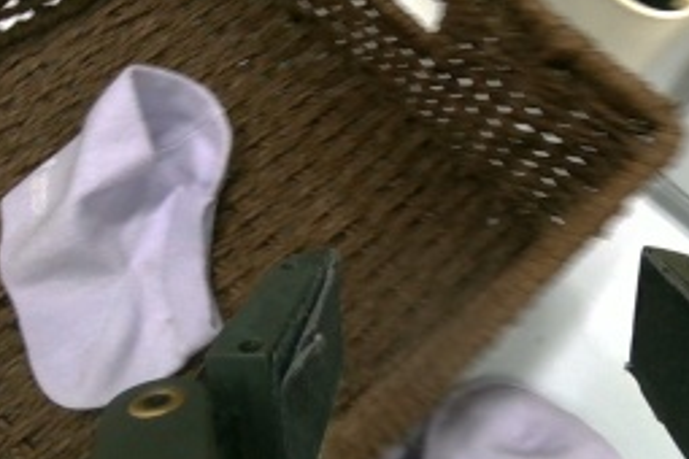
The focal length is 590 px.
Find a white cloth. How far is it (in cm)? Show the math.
Position in the image: (109, 214)
Endpoints: (5, 230), (210, 242)
Apparent size = √((210 - 5)² + (242 - 230)²) = 205 px
Physical size ≈ 8.2 cm
Depth = focal length · physical size / apparent size = 590 · 8.2 / 205 = 23.6 cm
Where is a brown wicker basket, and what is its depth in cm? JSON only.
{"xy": [447, 149], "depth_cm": 28.1}
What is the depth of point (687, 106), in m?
0.324
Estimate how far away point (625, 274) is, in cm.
28.7
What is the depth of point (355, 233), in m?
0.266
